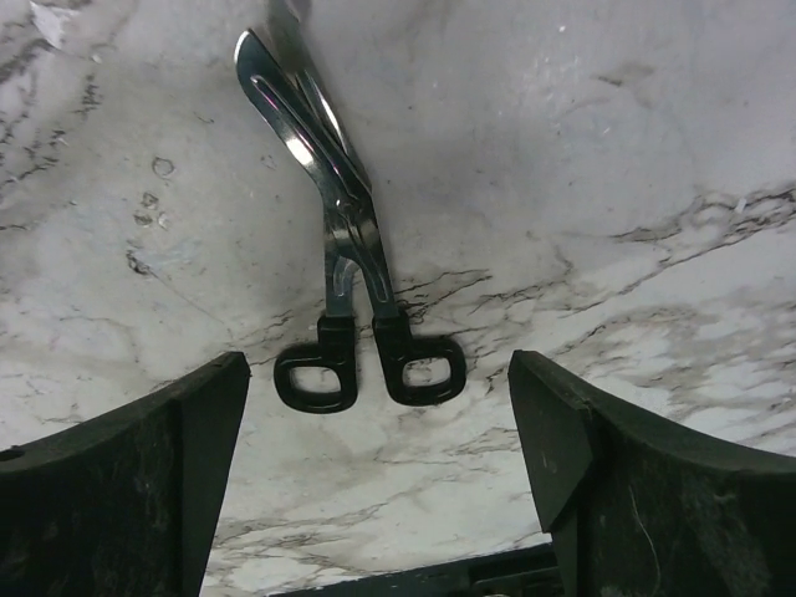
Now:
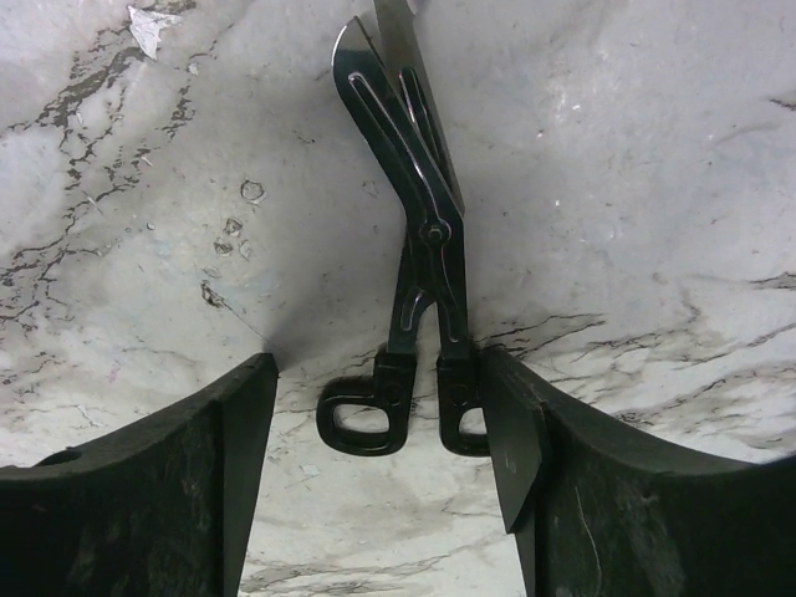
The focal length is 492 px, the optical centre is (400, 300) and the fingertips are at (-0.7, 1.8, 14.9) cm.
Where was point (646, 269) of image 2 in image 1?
[519, 228]
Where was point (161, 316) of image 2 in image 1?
[92, 285]
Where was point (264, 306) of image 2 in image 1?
[186, 273]
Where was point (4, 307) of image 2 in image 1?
out of view
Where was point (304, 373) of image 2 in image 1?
[230, 334]
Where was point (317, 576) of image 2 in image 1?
[268, 530]
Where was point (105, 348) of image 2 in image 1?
[42, 318]
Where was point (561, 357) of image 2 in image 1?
[458, 310]
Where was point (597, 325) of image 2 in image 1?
[486, 279]
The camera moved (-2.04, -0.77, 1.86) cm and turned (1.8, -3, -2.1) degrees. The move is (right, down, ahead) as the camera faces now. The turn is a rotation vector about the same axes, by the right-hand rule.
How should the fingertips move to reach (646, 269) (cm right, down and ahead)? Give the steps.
Same point in image 1: (519, 228)
Lens distortion: small
With the camera's turn undone = (519, 228) rotated by (-1.8, 3, 2.1) degrees = (548, 248)
Parallax in x = 548 - 646 = -98 px
Pixels from centre = 548 - 400 = 148 px
Depth = (focal length × move right - pixels from centre × move ahead) / parallax = (492 × (-2.04) - 148 × 1.86) / (-98) = (-1003.68 - 275.28) / (-98) = -1278.96 / (-98) = 13.1 cm
Right of the camera = (x - centre x) × depth / focal length = (646 - 400) × 13.1 / 492 = 6.5 cm
Down from the camera = (y - centre y) × depth / focal length = (269 - 300) × 13.1 / 492 = -0.8 cm
From the fingertips = (right, down, depth) - fingertips = (6.5, -0.8, 13.1) - (-0.7, 1.8, 14.9) = (7.2, -2.6, -1.8) cm
Between the fingers? no
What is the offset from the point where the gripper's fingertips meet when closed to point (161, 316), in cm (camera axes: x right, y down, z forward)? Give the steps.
Same point in image 1: (92, 285)
Lens distortion: small
With the camera's turn undone = (92, 285) rotated by (-1.8, 3, 2.1) degrees = (127, 290)
Parallax in x = 127 - 161 = -34 px
Pixels from centre = 127 - 400 = -273 px
Depth = (focal length × move right - pixels from centre × move ahead) / parallax = (492 × (-2.04) - (-273) × 1.86) / (-34) = (-1003.68 - (-507.78)) / (-34) = -495.9 / (-34) = 14.6 cm
Right of the camera = (x - centre x) × depth / focal length = (161 - 400) × 14.6 / 492 = -7.1 cm
Down from the camera = (y - centre y) × depth / focal length = (316 - 300) × 14.6 / 492 = 0.5 cm
From the fingertips = (right, down, depth) - fingertips = (-7.1, 0.5, 14.6) - (-0.7, 1.8, 14.9) = (-6.4, -1.3, -0.3) cm
Between the fingers? no
